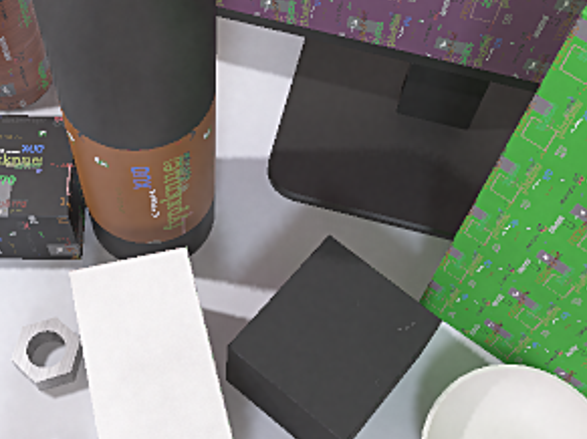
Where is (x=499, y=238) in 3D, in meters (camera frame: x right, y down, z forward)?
(0.113, 0.011, 0.494)

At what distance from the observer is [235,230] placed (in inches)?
24.76

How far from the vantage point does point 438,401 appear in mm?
550

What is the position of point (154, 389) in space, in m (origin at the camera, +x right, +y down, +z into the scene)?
(-0.075, 0.092, 0.478)

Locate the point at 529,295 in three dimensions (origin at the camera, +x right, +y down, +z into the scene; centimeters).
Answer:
(13.6, 4.4, 51.7)

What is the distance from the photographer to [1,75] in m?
0.616

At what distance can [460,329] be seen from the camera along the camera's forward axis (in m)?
0.602

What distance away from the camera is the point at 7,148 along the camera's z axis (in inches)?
22.38

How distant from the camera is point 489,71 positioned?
1.948 feet

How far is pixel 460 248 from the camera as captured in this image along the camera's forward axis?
527mm

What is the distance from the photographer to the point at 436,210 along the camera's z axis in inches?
25.13

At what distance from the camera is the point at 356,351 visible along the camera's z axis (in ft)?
1.714
